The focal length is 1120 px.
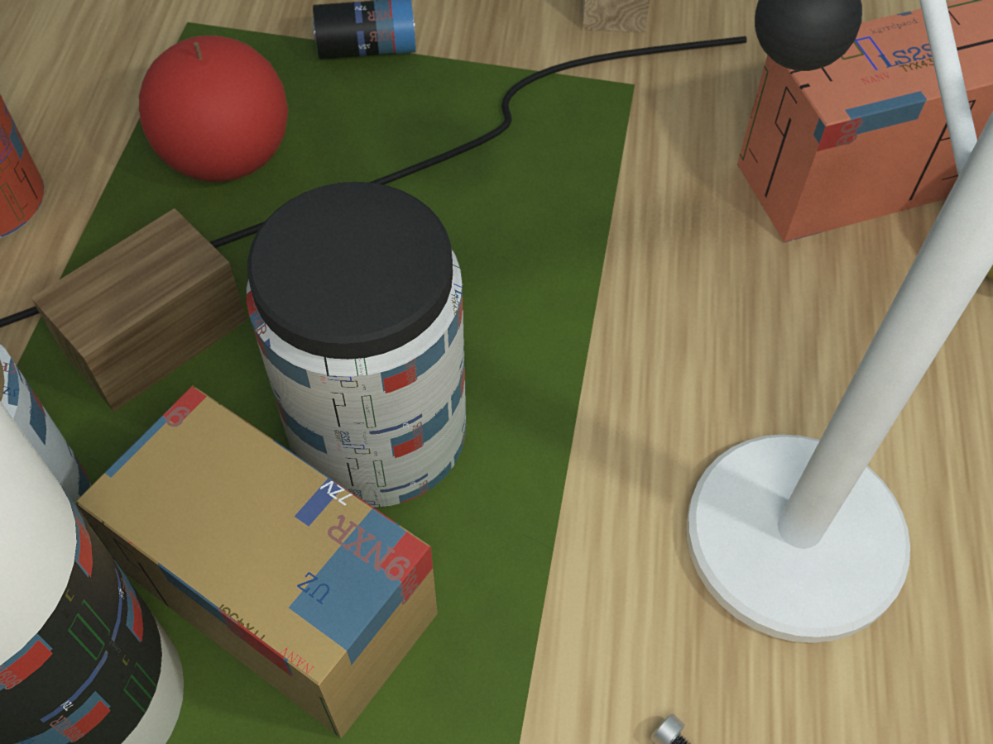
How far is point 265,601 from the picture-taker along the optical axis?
1.433 feet

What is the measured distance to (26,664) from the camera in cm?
35.6

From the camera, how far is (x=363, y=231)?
0.452 m

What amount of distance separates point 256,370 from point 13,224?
17.1cm

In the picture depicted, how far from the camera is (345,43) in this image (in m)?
0.690

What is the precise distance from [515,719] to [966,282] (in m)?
0.269

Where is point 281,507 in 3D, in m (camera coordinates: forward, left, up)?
(0.458, 0.088, -0.055)

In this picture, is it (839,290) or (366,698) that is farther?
(839,290)

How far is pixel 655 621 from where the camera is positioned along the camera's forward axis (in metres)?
0.518

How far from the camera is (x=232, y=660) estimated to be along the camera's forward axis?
1.656 ft

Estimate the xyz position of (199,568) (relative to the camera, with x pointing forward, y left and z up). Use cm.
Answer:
(44.4, 11.8, -7.8)

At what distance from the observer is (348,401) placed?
0.455 meters

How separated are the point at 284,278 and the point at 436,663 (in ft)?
0.620

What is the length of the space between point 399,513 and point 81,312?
18.2 cm

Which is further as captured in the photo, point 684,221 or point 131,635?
point 684,221

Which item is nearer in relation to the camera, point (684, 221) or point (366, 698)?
point (366, 698)

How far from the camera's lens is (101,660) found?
0.399 m
